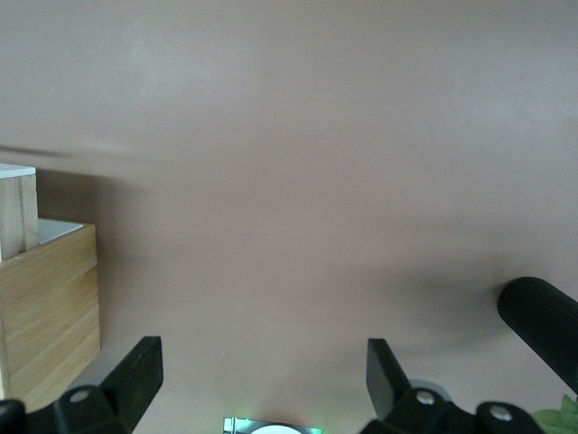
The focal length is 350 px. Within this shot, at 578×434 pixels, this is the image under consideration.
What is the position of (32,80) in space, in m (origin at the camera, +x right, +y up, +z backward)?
(-0.405, 0.216, -0.541)

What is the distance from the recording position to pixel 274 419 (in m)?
0.680

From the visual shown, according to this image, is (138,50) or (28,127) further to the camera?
(28,127)

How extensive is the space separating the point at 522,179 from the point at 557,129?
0.275ft

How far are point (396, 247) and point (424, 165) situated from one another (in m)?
0.137

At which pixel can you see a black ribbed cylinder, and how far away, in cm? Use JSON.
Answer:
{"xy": [542, 320], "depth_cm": 48.8}

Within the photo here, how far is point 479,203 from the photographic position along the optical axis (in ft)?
1.802

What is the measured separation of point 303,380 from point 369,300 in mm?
202

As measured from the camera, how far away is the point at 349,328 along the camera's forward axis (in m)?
0.620

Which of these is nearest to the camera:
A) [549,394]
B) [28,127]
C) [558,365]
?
[558,365]

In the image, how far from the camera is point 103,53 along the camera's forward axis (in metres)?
0.523

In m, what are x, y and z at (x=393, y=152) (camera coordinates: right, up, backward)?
(0.157, 0.101, -0.536)

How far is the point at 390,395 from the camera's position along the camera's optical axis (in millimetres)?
114

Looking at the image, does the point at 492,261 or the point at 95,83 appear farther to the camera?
the point at 492,261

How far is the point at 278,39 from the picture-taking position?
0.503 m

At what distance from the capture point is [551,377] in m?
0.623

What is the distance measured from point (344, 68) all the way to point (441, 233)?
0.300m

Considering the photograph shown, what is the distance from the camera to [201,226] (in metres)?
0.586
